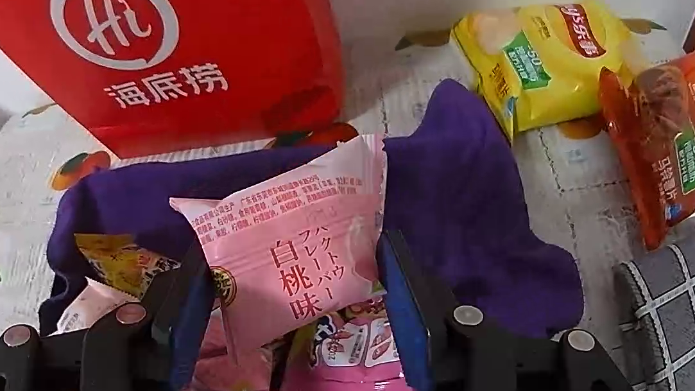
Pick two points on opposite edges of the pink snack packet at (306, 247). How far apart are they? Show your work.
True span ~ 4.2 cm
Opposite edges: (278, 175), (332, 311)
Span in the image = sqrt((332 - 278)**2 + (311 - 175)**2) = 146 px
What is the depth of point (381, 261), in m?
0.108
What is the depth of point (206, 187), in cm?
28.4
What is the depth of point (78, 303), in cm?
21.8
